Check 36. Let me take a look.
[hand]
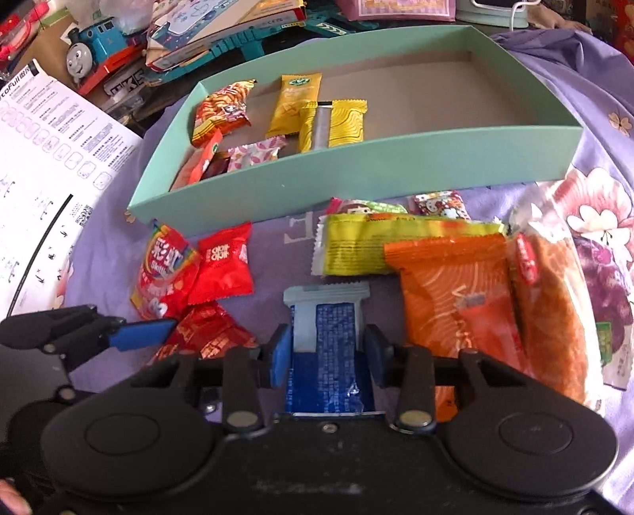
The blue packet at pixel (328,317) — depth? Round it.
Around 6 in.
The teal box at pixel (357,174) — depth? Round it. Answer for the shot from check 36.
Around 8 in.
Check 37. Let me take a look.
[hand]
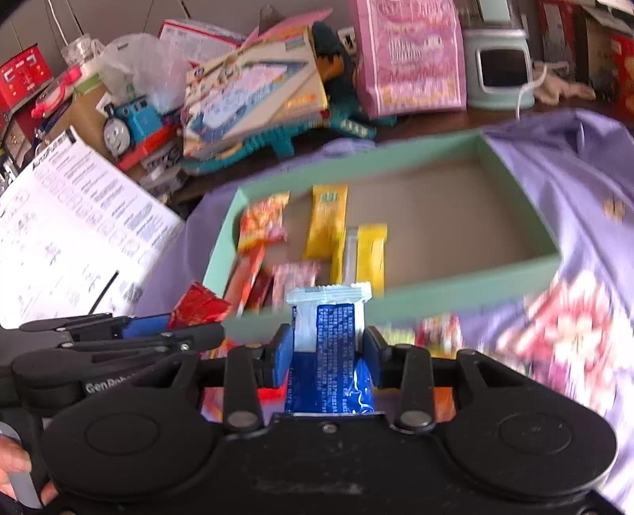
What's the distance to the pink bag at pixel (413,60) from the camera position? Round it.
Around 16 in.
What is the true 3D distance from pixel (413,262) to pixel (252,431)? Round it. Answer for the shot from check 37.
Around 12 in.
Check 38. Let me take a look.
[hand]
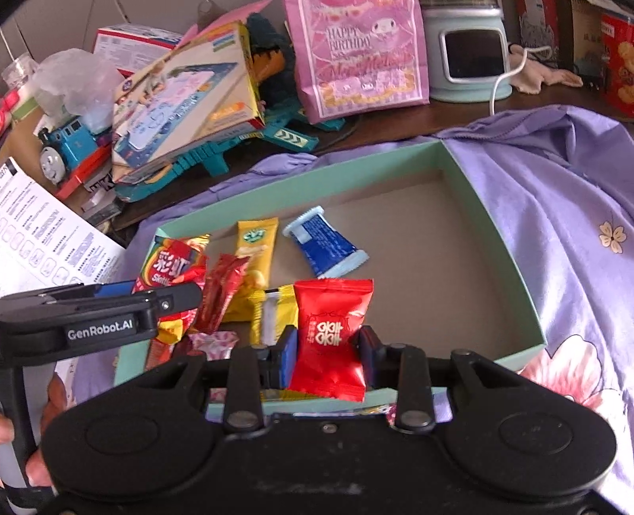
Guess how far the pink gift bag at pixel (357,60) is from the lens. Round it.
Around 14 in.
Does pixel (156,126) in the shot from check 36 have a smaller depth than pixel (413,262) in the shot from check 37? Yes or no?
No.
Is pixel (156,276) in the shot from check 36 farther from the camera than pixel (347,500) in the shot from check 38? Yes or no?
Yes.
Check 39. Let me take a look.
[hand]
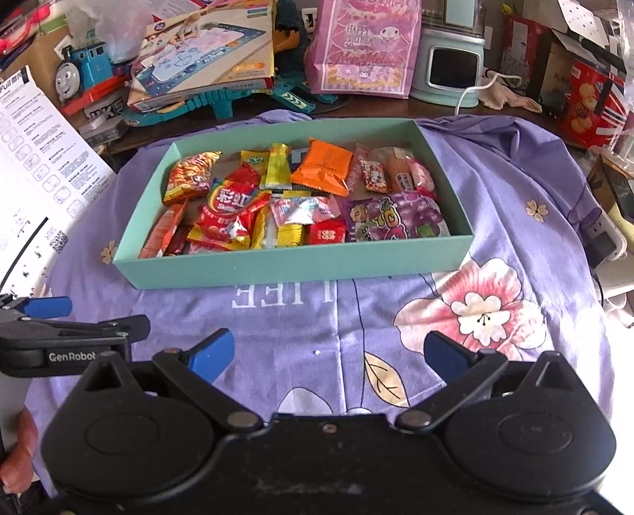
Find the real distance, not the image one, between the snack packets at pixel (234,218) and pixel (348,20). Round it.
Around 16 in.
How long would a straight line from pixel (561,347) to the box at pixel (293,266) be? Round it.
Around 12 in.
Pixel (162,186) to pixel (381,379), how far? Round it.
Around 15 in.
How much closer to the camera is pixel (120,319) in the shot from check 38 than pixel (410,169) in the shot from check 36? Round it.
3 in.
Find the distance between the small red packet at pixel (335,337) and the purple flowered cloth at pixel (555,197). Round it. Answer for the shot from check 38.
Around 12 in.
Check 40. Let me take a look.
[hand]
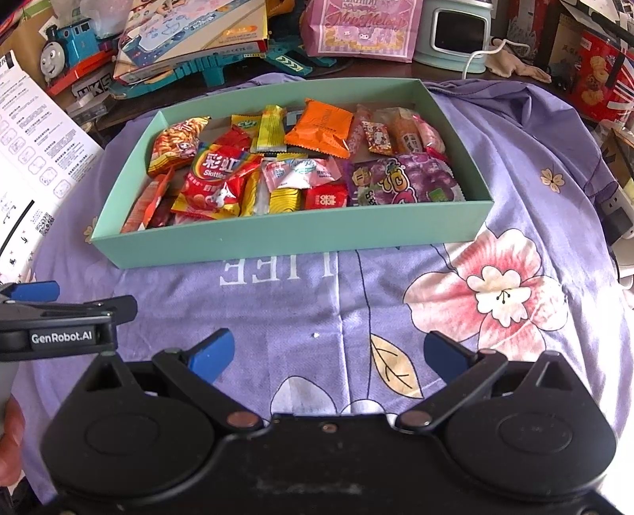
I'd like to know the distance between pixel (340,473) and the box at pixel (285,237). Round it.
Around 8 in.
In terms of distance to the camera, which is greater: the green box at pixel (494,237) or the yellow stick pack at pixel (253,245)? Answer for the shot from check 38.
The yellow stick pack.
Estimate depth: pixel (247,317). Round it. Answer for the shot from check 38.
Around 11 in.
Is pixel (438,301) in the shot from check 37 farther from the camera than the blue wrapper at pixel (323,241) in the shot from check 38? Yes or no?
No.
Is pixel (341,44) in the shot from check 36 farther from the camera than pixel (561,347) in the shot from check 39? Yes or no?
Yes.
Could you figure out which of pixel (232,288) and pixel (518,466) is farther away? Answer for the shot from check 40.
Pixel (232,288).
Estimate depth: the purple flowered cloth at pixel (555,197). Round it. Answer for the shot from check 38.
Around 10 in.
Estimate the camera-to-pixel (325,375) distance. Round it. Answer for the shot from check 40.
Around 8 in.
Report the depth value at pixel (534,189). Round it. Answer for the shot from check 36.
Around 7 in.
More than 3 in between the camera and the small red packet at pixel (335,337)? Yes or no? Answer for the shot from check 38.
Yes.
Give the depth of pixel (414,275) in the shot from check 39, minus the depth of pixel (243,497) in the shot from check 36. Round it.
11 in.
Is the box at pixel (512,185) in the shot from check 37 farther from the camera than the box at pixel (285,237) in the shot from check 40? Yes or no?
Yes.
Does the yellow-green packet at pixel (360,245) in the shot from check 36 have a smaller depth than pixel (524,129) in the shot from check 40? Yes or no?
Yes.
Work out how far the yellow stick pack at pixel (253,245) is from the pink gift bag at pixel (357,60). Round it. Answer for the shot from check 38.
Around 12 in.
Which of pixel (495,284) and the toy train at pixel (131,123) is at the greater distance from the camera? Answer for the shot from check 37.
The toy train at pixel (131,123).
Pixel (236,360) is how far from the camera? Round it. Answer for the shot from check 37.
Around 3 in.
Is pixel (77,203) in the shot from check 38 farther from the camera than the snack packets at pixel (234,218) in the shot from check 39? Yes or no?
Yes.
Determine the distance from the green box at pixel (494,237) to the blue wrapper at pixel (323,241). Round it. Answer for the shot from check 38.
Around 7 in.
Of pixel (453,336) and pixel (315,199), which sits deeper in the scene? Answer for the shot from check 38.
Pixel (315,199).
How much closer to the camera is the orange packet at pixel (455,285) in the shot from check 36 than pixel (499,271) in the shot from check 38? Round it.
3 in.
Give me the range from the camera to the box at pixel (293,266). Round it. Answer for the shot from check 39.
Around 11 in.
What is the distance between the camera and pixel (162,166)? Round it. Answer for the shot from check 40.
Around 13 in.
